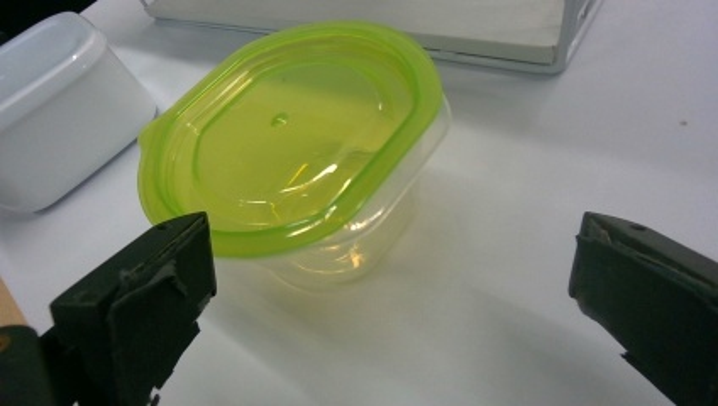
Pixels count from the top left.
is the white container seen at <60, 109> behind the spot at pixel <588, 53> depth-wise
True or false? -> true
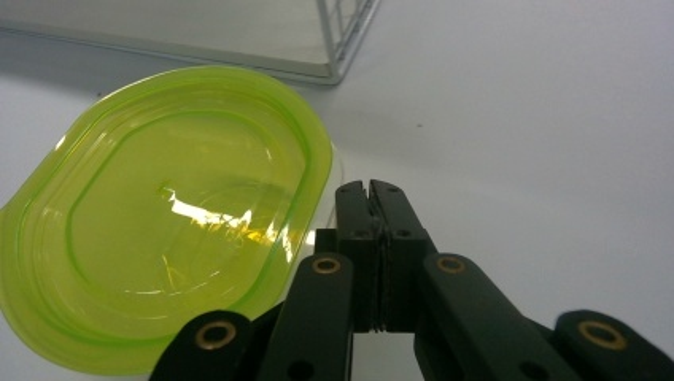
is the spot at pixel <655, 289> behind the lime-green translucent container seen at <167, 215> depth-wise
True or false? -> false
